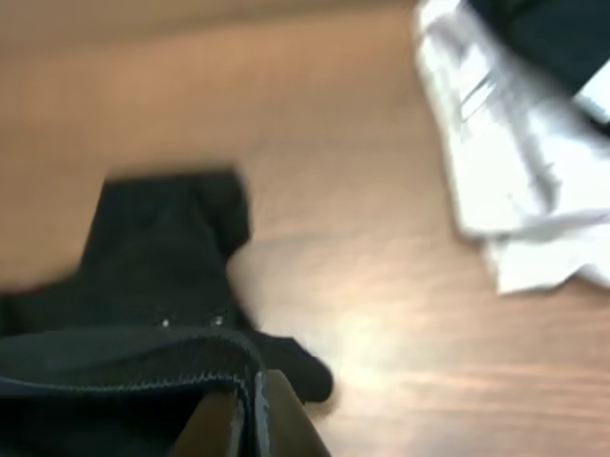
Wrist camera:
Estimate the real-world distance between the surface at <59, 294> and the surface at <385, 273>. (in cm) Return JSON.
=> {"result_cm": 29.2}
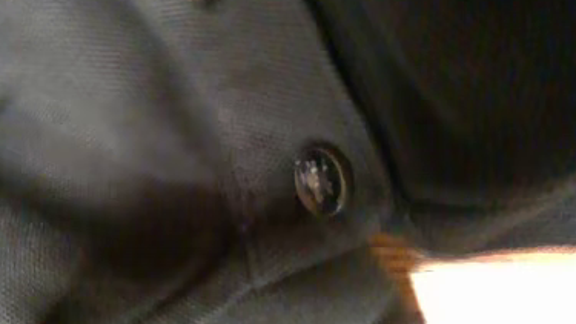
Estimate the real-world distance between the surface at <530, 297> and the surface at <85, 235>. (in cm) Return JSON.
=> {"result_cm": 9.1}
